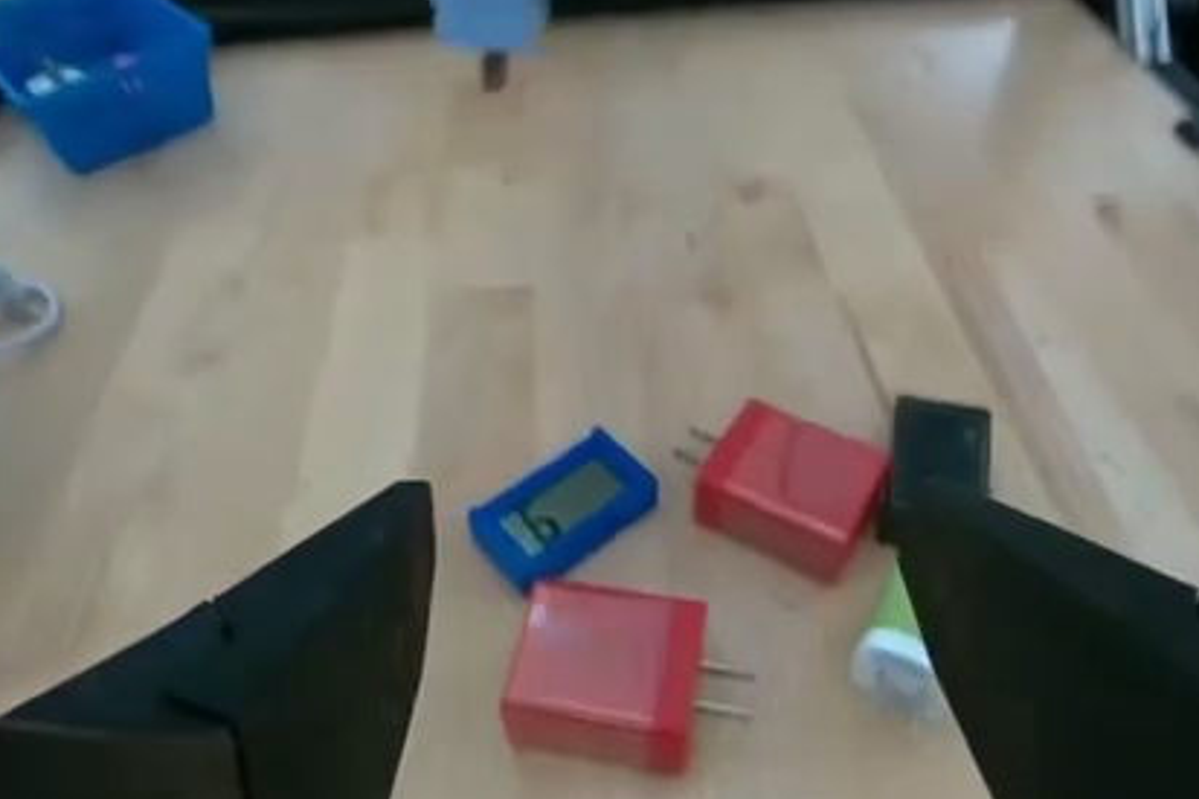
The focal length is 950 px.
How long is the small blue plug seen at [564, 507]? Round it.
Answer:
6 centimeters
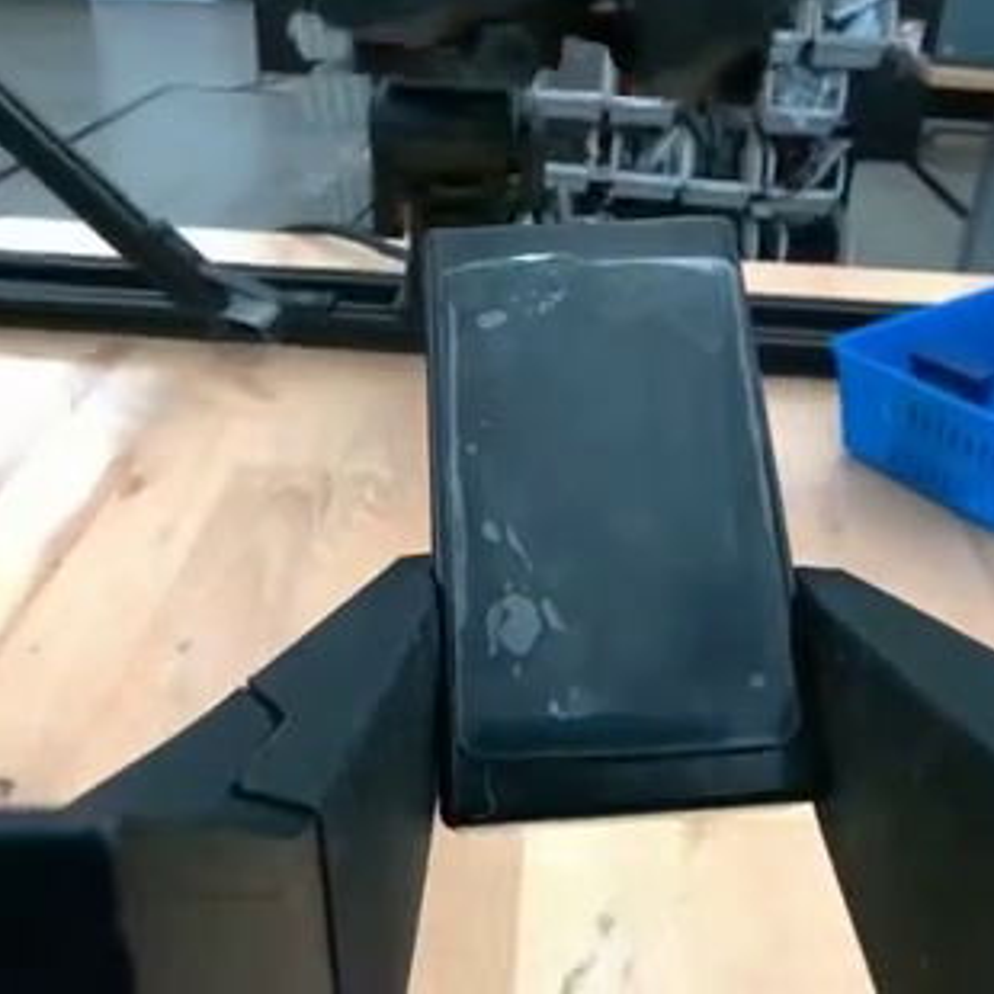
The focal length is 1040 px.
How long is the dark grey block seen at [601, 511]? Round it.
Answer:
6 centimeters
